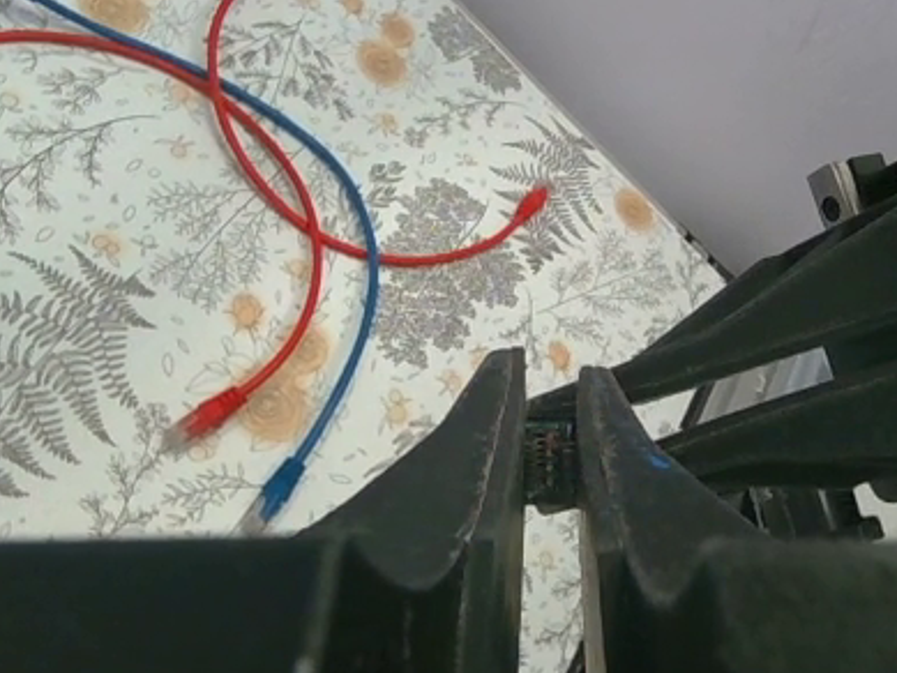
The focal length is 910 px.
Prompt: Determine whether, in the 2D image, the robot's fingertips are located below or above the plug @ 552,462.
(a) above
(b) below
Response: (a)

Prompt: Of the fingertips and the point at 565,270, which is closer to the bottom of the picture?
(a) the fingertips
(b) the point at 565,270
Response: (a)

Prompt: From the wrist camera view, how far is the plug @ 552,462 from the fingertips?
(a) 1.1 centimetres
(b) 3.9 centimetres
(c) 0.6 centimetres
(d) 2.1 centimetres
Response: (d)

